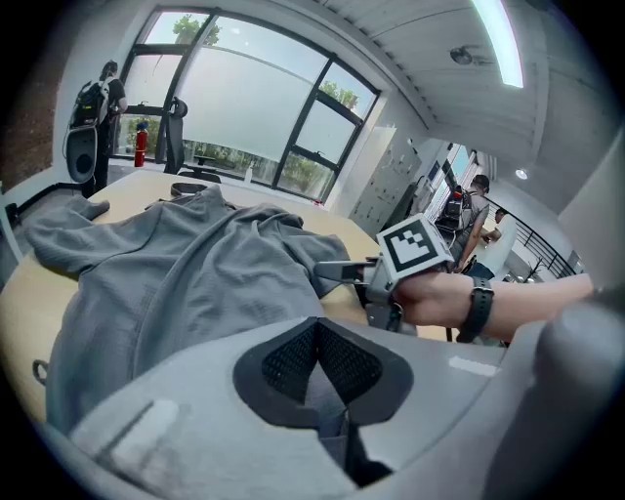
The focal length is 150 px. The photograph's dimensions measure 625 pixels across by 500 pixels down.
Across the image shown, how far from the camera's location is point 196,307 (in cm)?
13.1

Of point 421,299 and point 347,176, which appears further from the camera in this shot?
point 347,176

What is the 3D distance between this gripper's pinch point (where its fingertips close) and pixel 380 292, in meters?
0.09

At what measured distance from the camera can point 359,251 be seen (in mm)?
503

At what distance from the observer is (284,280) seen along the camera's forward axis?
17.3 centimetres

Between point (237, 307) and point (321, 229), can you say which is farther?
point (321, 229)

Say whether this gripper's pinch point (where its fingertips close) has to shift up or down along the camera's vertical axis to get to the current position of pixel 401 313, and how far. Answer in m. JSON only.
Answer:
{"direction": "down", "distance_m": 0.030}

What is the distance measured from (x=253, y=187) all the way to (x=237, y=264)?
1880 mm

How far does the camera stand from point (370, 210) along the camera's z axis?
2.03 meters

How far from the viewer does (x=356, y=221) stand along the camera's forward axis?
205.2cm

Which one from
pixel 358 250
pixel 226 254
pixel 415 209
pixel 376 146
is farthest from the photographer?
pixel 415 209

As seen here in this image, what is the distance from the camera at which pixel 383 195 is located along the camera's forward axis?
1944 millimetres

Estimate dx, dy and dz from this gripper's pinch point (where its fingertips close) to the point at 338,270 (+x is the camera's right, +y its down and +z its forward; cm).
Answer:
(2.9, -1.6, 11.1)

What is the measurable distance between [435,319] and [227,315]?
0.23 m

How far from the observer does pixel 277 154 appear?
5.915 ft

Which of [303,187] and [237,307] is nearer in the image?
[237,307]

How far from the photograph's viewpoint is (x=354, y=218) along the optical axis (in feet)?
6.59

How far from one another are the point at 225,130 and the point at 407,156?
7.983ft

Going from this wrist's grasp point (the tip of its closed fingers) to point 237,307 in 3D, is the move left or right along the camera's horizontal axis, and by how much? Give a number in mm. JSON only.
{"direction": "left", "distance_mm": 90}

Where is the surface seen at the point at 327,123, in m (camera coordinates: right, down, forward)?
(0.191, -1.750, 1.719)

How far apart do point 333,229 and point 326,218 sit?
3.98 inches

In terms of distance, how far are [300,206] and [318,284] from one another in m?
0.46

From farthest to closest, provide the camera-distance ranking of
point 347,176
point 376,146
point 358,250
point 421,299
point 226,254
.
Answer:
point 347,176 → point 376,146 → point 358,250 → point 226,254 → point 421,299

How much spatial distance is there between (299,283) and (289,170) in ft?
7.20

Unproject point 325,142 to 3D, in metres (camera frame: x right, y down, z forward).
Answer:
(0.170, -1.543, 1.892)

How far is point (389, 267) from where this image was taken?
15.5cm

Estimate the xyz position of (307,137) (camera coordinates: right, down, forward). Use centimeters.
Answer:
(-9.7, -152.6, 176.6)
